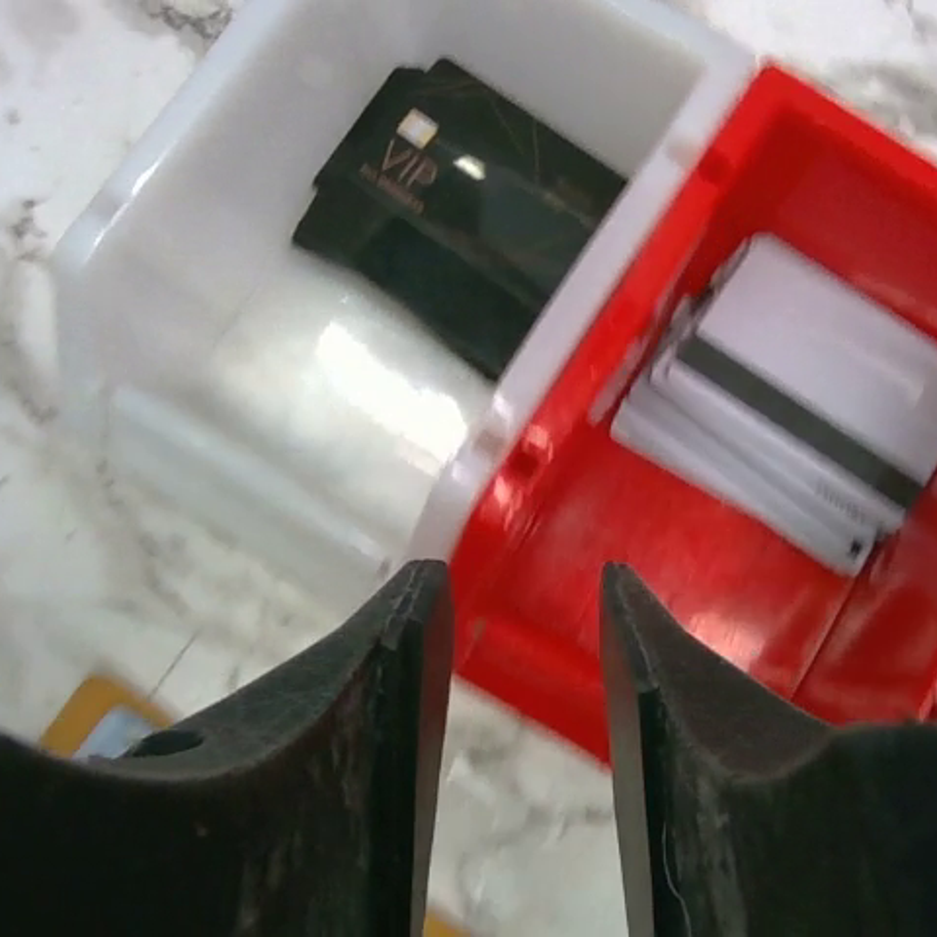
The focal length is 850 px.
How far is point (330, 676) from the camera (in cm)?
9.2
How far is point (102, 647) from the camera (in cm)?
26.6
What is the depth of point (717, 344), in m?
0.265
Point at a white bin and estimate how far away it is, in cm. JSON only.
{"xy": [270, 395], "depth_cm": 28.0}
